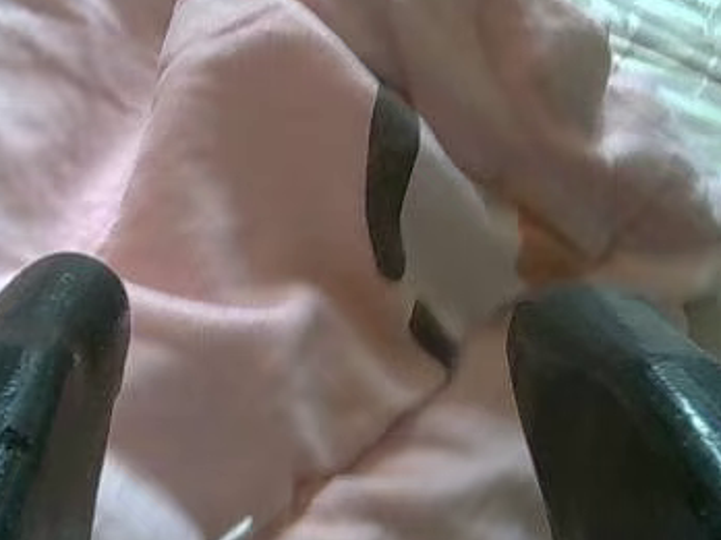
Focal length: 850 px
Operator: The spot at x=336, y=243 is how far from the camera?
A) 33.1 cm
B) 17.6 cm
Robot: B) 17.6 cm
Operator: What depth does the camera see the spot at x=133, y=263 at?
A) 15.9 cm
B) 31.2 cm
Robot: A) 15.9 cm
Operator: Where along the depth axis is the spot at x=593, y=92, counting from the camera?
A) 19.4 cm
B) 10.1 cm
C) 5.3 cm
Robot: A) 19.4 cm
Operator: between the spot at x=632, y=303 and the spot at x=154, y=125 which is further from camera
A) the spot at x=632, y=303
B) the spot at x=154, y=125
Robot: B) the spot at x=154, y=125
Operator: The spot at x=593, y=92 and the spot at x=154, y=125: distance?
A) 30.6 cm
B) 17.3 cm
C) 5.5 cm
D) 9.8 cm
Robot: D) 9.8 cm
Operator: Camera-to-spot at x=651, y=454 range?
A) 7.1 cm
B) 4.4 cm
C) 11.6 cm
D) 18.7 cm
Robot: A) 7.1 cm
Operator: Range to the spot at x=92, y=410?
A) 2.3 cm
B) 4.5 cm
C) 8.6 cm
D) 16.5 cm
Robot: C) 8.6 cm
